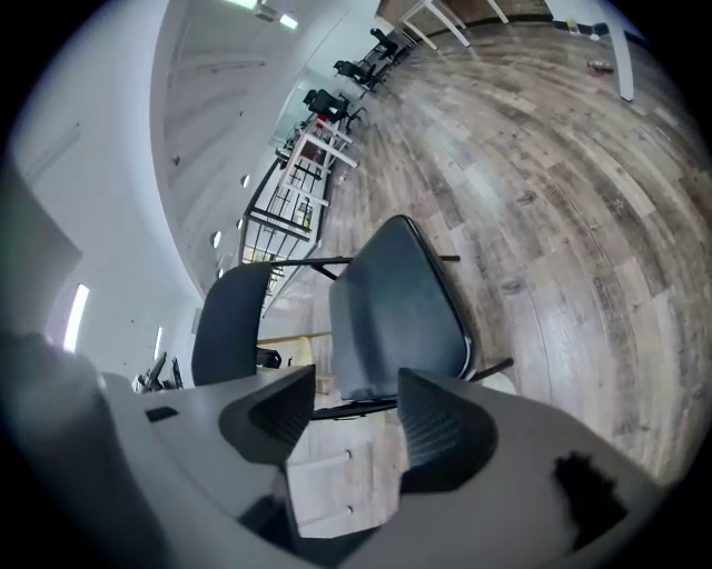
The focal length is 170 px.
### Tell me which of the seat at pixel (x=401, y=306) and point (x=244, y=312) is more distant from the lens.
point (x=244, y=312)

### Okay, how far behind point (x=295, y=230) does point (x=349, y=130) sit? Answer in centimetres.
69.6

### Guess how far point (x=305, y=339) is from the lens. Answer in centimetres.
102.3

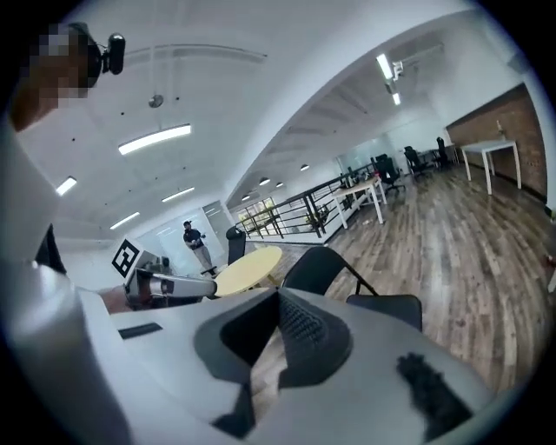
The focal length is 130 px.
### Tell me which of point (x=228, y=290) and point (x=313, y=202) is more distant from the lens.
point (x=313, y=202)

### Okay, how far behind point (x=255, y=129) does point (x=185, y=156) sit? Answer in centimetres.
91.4

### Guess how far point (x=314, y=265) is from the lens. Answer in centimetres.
55.0

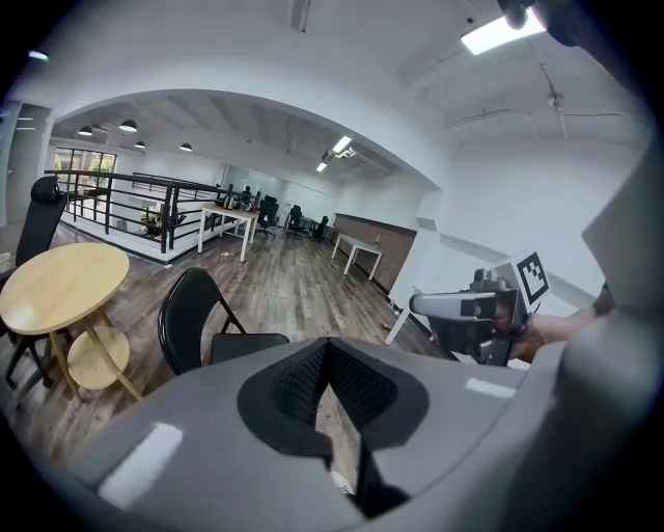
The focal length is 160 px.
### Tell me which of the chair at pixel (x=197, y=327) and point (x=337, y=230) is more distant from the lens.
point (x=337, y=230)

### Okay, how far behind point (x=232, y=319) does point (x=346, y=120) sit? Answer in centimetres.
72.8

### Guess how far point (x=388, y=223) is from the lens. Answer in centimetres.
346.0

